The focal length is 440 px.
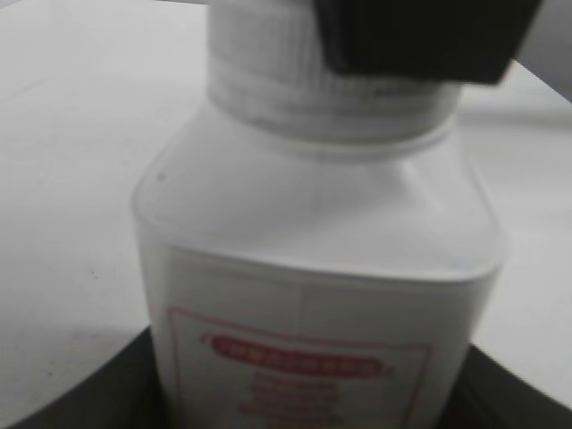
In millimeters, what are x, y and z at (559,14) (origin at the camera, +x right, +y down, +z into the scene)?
(374, -253, 605)

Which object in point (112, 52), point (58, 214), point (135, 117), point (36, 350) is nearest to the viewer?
point (36, 350)

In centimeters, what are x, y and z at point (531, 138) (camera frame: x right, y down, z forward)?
(17.3, -4.4, 31.3)

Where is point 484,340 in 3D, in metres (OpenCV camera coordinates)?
(0.071, 0.050, 0.158)

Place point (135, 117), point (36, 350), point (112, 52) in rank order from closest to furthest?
1. point (36, 350)
2. point (135, 117)
3. point (112, 52)

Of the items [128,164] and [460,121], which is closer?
[128,164]

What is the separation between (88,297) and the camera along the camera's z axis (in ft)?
0.522

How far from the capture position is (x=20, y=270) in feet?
0.545

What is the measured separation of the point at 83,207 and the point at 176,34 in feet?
1.071

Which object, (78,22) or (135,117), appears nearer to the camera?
(135,117)

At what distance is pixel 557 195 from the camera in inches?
9.81

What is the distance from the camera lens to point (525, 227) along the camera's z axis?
22.0 cm

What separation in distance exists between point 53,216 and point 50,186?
28 millimetres

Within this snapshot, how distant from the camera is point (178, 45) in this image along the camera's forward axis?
445 mm

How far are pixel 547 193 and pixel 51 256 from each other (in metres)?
0.253

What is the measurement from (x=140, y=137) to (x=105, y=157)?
0.100 ft

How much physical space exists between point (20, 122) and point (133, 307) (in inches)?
7.06

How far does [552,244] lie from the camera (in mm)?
211

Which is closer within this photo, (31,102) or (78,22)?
(31,102)

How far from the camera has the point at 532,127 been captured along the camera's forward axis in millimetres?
330

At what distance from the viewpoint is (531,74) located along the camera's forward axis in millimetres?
433

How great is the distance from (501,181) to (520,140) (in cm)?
7.2

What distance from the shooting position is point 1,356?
5.31 inches
